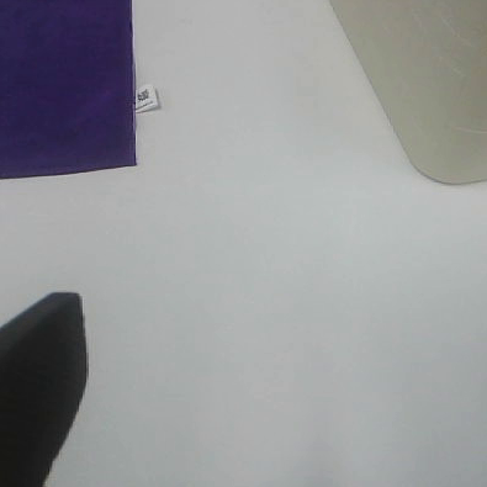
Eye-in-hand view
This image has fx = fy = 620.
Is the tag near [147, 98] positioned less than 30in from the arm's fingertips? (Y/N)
Y
